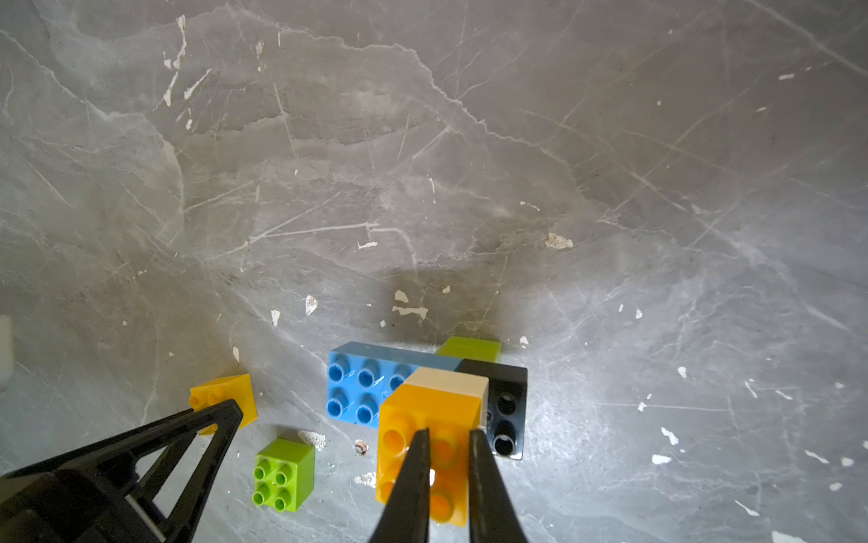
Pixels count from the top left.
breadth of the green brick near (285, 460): 0.036 meters
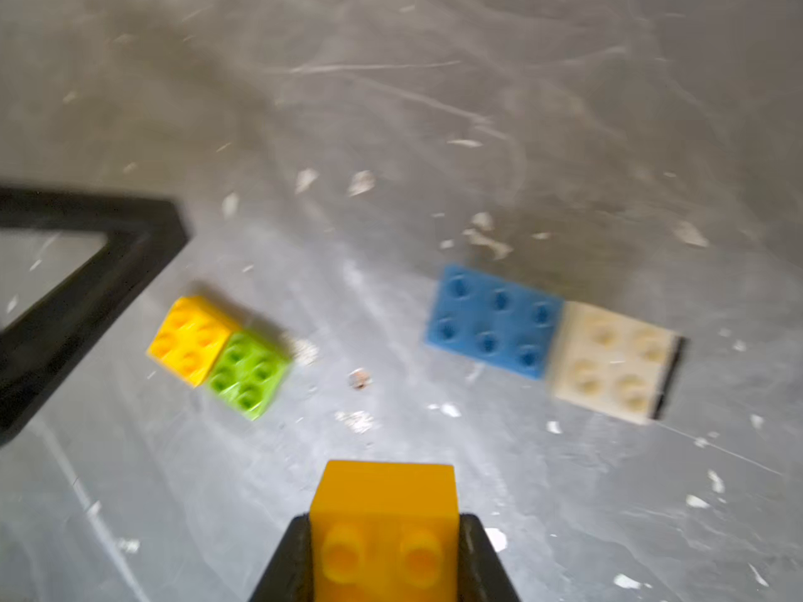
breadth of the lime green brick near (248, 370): 0.033 meters
